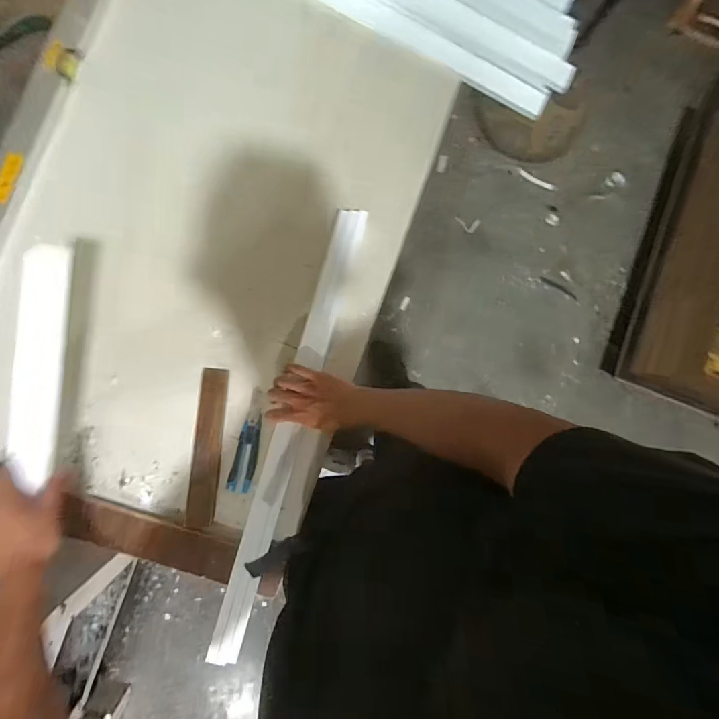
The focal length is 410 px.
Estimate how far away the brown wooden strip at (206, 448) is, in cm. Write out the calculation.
Opposite edges: (217, 368), (197, 530)
Actual span ≈ 28.2 cm
Span in pixels = √((217 - 197)² + (530 - 368)²) = 163 px
Depth = focal length · actual span / span in pixels = 410 · 28.2 / 163 = 70.9 cm
